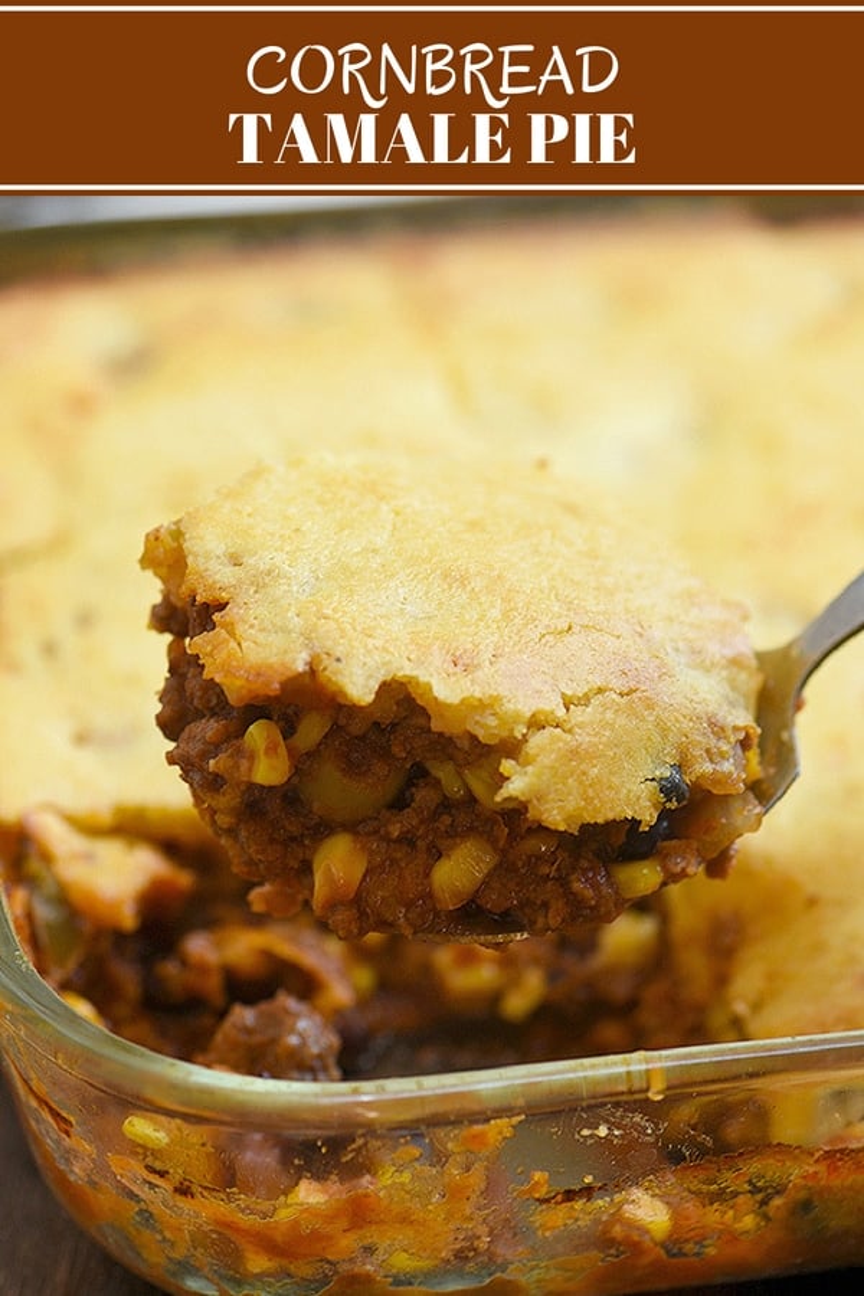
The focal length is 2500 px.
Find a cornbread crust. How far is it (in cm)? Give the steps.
Location: (462, 648)
Edges: (147, 553), (756, 735)
Size in pixels = sqrt((756 - 147)^2 + (735 - 553)^2) = 636 px
Real size: about 9.3 cm
Depth = focal length * real size / size in pixels = 2500 * 9.3 / 636 = 36.6 cm
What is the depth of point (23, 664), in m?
0.454
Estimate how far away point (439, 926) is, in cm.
36.7
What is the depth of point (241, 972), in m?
0.432
